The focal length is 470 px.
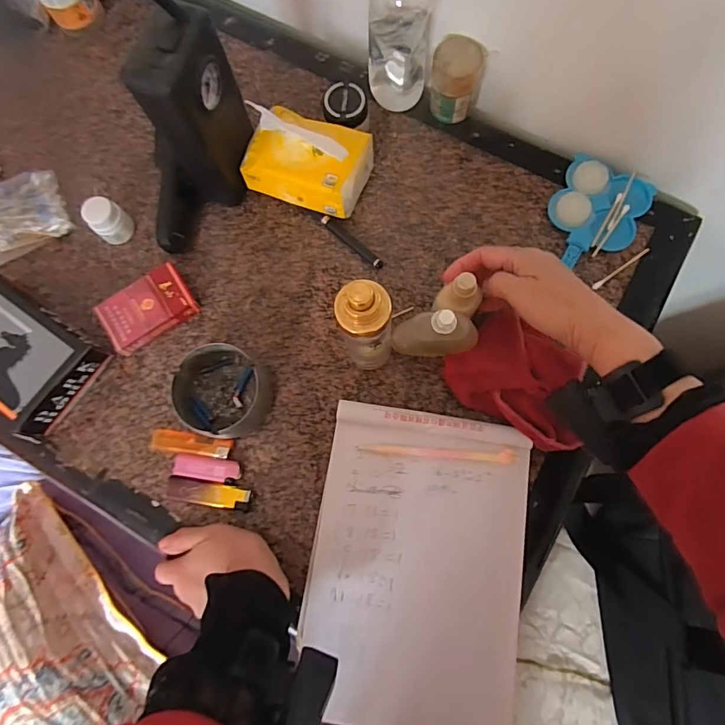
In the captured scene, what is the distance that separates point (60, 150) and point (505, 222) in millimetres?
519

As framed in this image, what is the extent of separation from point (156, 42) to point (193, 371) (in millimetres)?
276

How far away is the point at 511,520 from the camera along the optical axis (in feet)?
1.419

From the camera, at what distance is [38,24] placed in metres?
0.565

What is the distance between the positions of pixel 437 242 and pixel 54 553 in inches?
27.48

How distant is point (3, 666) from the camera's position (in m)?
0.614

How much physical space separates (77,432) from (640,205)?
0.630 meters

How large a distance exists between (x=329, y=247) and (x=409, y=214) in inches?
3.73

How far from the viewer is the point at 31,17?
55.7cm

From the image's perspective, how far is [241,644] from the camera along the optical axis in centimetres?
33.7

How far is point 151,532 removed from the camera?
1.525 ft

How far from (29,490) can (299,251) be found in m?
0.599

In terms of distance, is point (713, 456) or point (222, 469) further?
point (222, 469)

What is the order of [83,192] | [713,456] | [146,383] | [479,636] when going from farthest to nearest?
[83,192]
[146,383]
[479,636]
[713,456]

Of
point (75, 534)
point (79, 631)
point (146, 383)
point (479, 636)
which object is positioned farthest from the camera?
point (75, 534)

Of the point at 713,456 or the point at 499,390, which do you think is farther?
the point at 499,390

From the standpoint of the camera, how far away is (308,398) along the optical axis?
479 millimetres

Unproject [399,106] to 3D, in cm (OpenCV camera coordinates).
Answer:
(4.3, -29.4, 52.9)

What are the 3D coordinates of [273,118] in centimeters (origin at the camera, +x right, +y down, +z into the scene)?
(-8.8, -24.3, 46.0)

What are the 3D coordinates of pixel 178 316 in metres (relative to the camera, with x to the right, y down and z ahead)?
(-0.189, -0.049, 0.488)

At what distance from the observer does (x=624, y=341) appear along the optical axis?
0.335m

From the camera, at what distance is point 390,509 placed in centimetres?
44.3

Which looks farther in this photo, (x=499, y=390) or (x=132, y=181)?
(x=132, y=181)
